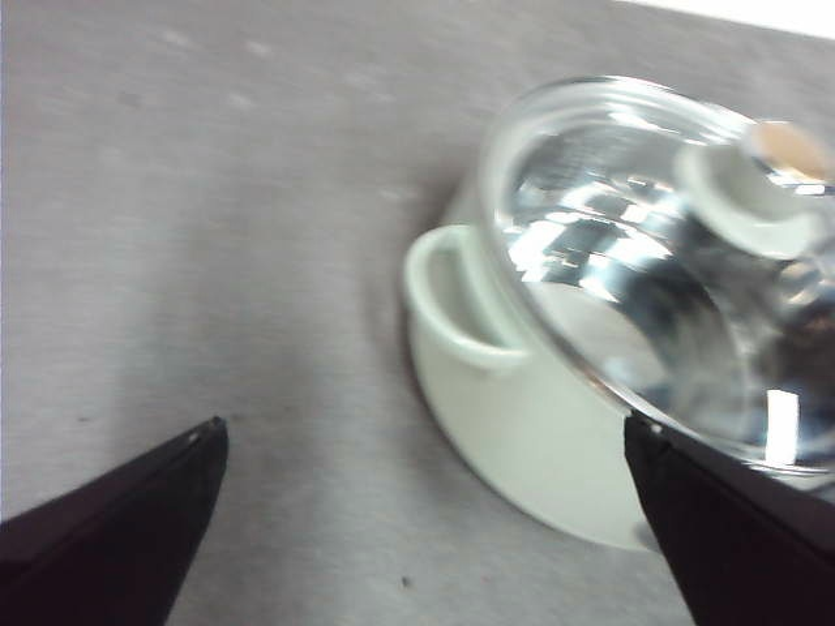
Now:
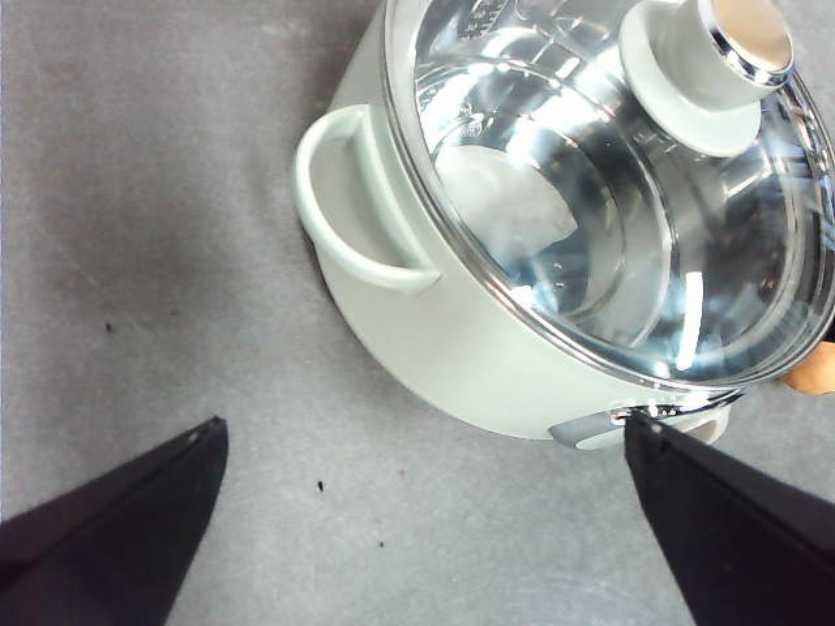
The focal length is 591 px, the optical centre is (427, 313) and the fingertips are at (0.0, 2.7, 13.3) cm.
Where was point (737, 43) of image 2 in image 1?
[783, 168]
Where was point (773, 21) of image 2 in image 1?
[813, 154]
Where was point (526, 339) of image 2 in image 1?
[601, 412]
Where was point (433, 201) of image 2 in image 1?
[518, 287]
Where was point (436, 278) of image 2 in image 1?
[521, 358]
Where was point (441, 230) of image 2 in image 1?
[527, 313]
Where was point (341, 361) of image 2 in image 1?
[432, 464]
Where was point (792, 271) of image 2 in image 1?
out of view
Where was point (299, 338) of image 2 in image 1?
[395, 438]
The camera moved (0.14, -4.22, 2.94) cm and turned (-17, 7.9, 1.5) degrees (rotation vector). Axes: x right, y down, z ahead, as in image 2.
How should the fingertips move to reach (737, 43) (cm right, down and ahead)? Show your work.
Match in image 1: (783, 168)
Lens distortion: small
Without the rotation = (783, 168) rotated by (17, -7.9, -1.5) degrees = (709, -29)
Disparity in y = -29 - 43 = -72 px
Pixels from centre = -29 - 313 = -342 px
Depth = (focal length * move down - pixels from centre * move ahead) / disparity = (591 * (-4.22) - (-342) * 2.94) / (-72) = (-2494.02 - (-1005.48)) / (-72) = -1488.54 / (-72) = 20.7 cm
Right of the camera = (x - centre x) * depth / focal length = (737 - 427) * 20.7 / 591 = 10.9 cm
Down from the camera = (y - centre y) * depth / focal length = (43 - 313) * 20.7 / 591 = -9.5 cm
Offset = (right, down, depth) - fingertips = (10.9, -9.5, 20.7) - (0.0, 2.7, 13.3) = (10.9, -12.2, 7.4) cm
Would the fingertips close on that exact spot? no
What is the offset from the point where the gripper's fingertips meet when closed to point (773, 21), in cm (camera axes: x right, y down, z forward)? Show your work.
Match in image 1: (813, 154)
Lens distortion: small
Without the rotation = (813, 154) rotated by (17, -7.9, -1.5) degrees = (740, -44)
Disparity in y = -44 - 21 = -65 px
Pixels from centre = -44 - 313 = -357 px
Depth = (focal length * move down - pixels from centre * move ahead) / disparity = (591 * (-4.22) - (-357) * 2.94) / (-65) = (-2494.02 - (-1049.58)) / (-65) = -1444.44 / (-65) = 22.2 cm
Right of the camera = (x - centre x) * depth / focal length = (773 - 427) * 22.2 / 591 = 13.0 cm
Down from the camera = (y - centre y) * depth / focal length = (21 - 313) * 22.2 / 591 = -11.0 cm
Offset = (right, down, depth) - fingertips = (13.0, -11.0, 22.2) - (0.0, 2.7, 13.3) = (13.0, -13.7, 8.9) cm
Would the fingertips close on that exact spot? no
